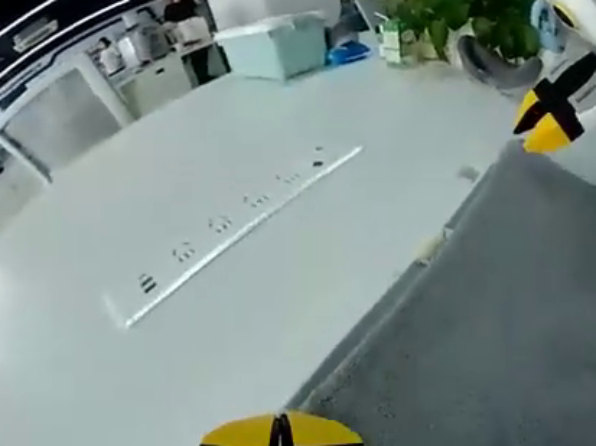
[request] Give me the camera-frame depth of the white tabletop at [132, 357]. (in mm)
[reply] about 184 mm
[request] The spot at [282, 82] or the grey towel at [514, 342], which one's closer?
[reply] the grey towel at [514, 342]
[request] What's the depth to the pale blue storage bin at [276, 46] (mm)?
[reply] about 543 mm
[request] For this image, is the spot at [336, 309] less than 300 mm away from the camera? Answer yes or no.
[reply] yes
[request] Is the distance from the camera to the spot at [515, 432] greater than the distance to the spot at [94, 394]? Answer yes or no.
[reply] no
